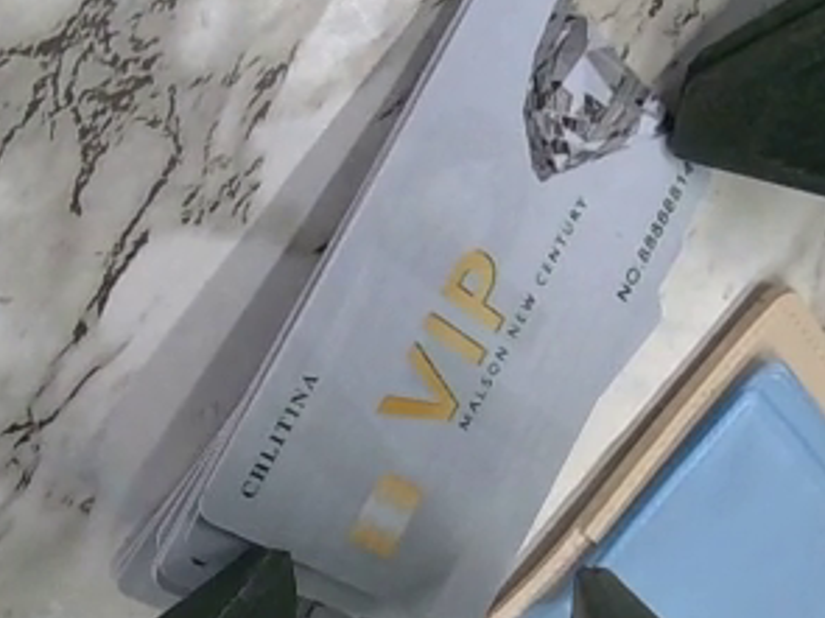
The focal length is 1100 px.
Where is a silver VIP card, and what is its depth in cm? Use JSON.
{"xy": [482, 300], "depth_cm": 16.2}
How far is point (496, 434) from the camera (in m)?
0.174
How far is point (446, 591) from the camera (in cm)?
18.3
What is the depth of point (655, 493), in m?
0.197
